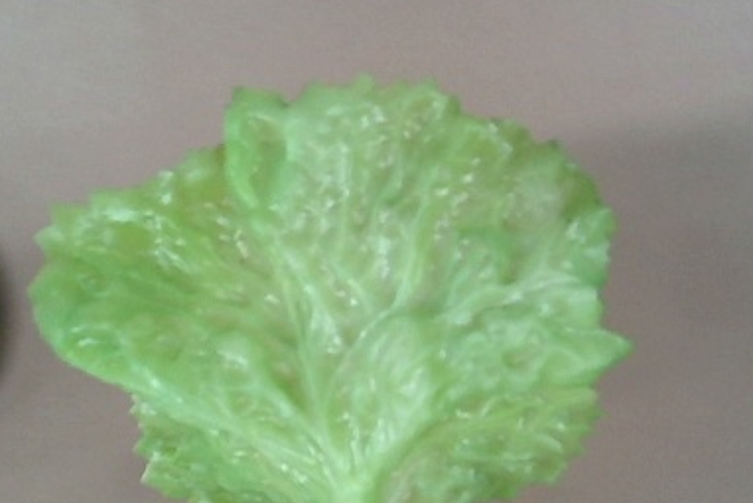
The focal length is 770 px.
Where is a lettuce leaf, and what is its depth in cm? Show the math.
Pixel: (342, 340)
Edge pixels: (61, 211), (568, 463)
Span in pixels = √((568 - 61)² + (463 - 211)²) = 566 px
Actual span ≈ 11.9 cm
Depth = focal length · actual span / span in pixels = 770 · 11.9 / 566 = 16.2 cm
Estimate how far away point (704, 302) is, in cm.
47.5
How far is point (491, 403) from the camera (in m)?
0.157
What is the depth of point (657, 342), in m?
0.483
